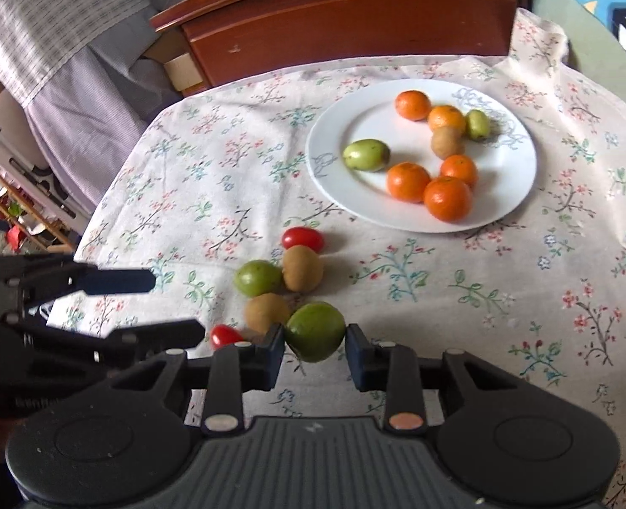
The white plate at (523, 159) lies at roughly 20.9 centimetres from the camera.
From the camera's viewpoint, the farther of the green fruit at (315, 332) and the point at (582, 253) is the point at (582, 253).
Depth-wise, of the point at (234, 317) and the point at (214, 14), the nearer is the point at (234, 317).
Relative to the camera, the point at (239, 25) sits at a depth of 31.3 centimetres.
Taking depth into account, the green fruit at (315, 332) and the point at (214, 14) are 39.5 centimetres apart.
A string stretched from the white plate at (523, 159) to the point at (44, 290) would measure 35.5 centimetres.
